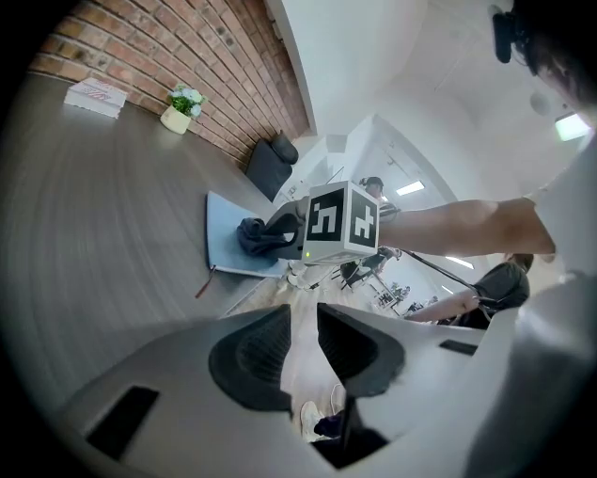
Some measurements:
From where this photo was taken, how far away is the spot at pixel 198,222? Use centimeters. Tell me briefly. It's roughly 21.2 cm from the lens.
From where this photo was taken, how far away is the spot at pixel 289,136? Use centimeters. Tell me briefly. It's roughly 113.8 cm from the lens.
From where this photo was taken, how far away is the spot at pixel 340,359? Use centimeters. Tell me briefly. It's roughly 7.8 cm from the lens.
From where this photo was taken, how far away is the spot at pixel 429,272? Use centimeters. Tell me briefly. It's roughly 380.5 cm from the lens.
From where this photo was taken, how far away is the spot at pixel 348,130? Use centimeters. Tell me briefly. It's roughly 113.8 cm from the lens.
